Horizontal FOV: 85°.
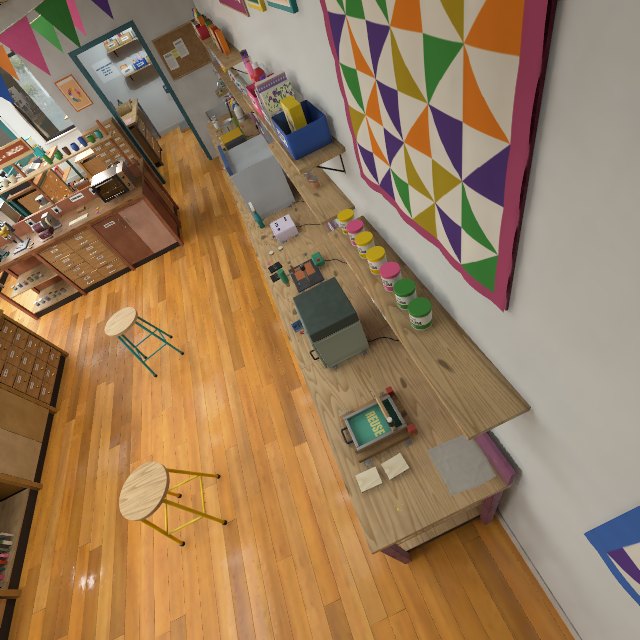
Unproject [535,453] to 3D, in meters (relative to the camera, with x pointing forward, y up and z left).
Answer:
(1.070, -0.410, -0.661)

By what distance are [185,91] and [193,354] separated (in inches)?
186.23

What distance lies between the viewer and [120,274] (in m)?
5.02

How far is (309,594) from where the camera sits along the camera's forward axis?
2093 millimetres

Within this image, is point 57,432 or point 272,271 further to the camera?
point 57,432

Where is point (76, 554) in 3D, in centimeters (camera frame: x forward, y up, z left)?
(270.7, -182.0, 189.0)

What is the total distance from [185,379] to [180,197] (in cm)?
387.5

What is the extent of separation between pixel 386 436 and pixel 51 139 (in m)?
10.06

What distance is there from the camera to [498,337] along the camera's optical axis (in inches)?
36.61

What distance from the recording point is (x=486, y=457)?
145.3 cm

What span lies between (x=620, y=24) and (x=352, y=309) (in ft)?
4.61

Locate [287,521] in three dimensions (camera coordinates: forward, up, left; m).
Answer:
(2.375, -1.372, 0.221)

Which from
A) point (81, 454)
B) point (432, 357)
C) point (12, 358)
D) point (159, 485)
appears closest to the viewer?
point (432, 357)

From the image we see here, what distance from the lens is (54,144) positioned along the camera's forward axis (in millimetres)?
7880

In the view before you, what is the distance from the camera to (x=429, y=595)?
1922 mm

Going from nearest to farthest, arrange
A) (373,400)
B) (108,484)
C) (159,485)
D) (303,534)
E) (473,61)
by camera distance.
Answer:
1. (473,61)
2. (373,400)
3. (159,485)
4. (303,534)
5. (108,484)

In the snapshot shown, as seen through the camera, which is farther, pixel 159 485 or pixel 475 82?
pixel 159 485

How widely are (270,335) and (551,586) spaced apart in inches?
103.85

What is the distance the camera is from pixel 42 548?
2829 millimetres

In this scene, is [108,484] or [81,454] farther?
[81,454]

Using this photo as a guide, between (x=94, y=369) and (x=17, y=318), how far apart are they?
242.8 centimetres

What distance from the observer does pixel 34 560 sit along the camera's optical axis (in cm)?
278.7

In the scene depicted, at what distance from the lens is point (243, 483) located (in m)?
2.63
